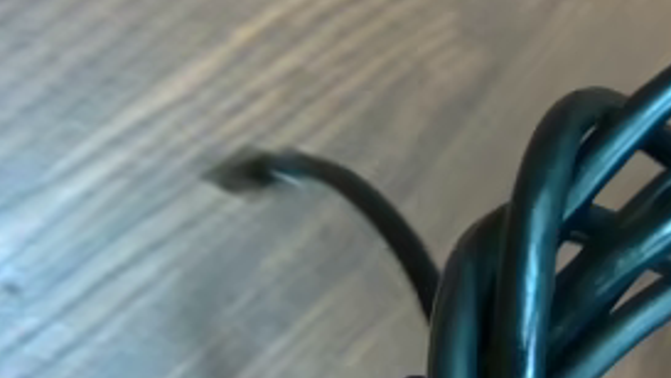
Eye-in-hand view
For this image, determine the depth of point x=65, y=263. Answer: 26.4 centimeters
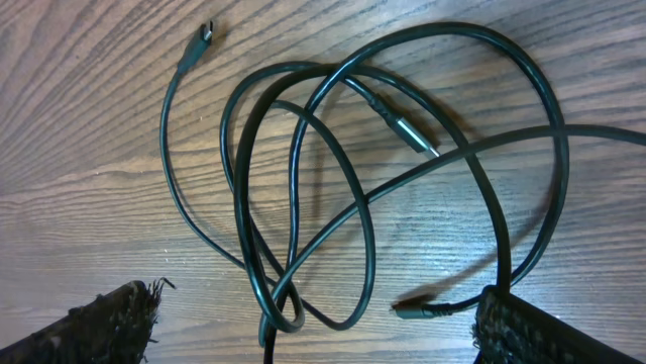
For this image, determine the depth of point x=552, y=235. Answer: 16.1 centimeters
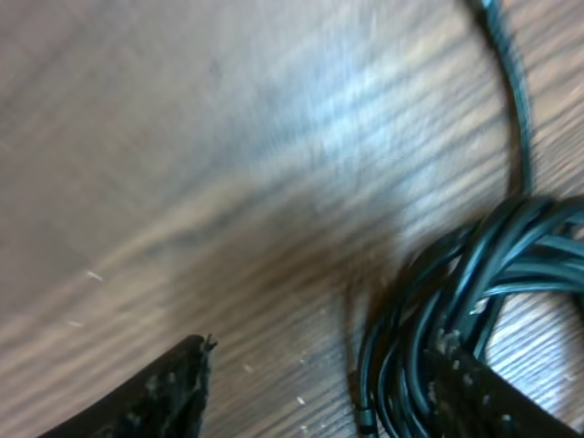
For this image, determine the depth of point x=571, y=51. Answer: 13.2 centimeters
